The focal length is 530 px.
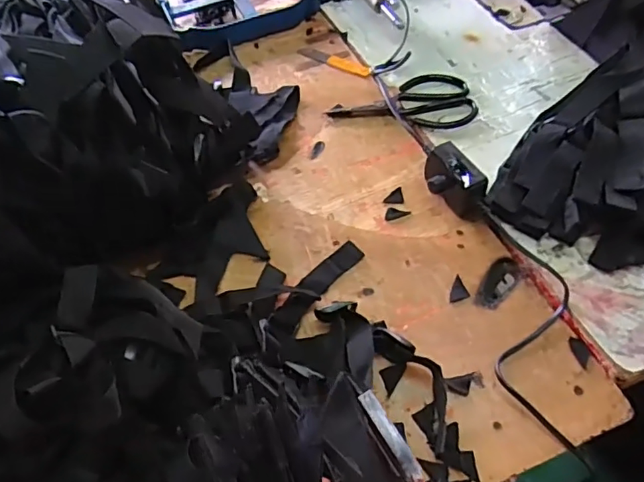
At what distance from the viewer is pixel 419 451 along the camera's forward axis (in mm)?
440

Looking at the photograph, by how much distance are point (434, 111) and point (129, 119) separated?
36.8cm

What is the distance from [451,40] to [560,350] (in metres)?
0.451

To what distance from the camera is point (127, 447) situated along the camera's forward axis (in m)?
0.407

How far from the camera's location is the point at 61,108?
40.5 cm

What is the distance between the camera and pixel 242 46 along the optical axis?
2.465 ft

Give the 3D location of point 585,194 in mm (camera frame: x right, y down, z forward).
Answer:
(256, -44, 528)

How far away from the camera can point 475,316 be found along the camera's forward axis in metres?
0.512

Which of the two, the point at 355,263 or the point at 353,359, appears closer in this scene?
the point at 353,359

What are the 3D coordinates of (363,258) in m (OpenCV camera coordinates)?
(0.042, 0.019, 0.547)

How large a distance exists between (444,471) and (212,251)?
0.302 m

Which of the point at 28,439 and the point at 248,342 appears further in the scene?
the point at 248,342

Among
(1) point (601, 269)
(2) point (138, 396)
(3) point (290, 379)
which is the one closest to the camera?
(2) point (138, 396)

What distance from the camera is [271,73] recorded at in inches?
28.13

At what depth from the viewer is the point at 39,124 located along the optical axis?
1.283ft

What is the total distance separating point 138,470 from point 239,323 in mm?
152

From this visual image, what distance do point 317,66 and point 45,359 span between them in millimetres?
502

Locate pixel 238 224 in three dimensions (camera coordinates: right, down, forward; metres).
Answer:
(-0.090, -0.017, 0.563)

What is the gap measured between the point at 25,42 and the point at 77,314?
214 mm

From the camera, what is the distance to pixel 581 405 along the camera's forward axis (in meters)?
0.461

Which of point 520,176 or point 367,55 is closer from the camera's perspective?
point 520,176

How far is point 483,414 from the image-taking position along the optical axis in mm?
458

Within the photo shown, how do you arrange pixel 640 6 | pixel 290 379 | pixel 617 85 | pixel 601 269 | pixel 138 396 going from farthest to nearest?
1. pixel 640 6
2. pixel 617 85
3. pixel 601 269
4. pixel 290 379
5. pixel 138 396
